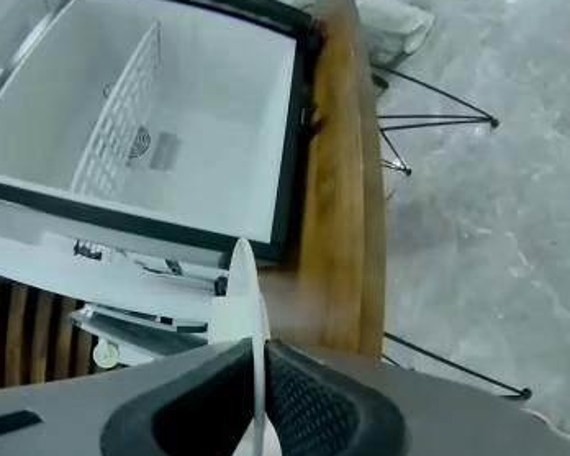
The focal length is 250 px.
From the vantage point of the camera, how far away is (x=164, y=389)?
2.44 inches

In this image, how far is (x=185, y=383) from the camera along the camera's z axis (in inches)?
2.68

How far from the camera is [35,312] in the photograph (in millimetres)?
2353

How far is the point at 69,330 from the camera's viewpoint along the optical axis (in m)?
2.74

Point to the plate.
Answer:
(244, 292)

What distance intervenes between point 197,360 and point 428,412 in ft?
0.26

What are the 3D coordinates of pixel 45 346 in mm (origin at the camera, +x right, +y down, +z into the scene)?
(-3294, 1721, 2336)

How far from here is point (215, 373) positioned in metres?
0.08

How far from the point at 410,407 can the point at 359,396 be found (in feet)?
0.05

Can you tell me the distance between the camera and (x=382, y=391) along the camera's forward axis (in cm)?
6.7

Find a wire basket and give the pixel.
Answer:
(125,130)

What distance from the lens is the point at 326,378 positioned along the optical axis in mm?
76

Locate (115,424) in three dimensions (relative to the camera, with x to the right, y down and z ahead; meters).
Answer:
(-0.040, 0.049, 0.043)

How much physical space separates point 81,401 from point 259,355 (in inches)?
2.78

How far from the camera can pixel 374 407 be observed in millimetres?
59
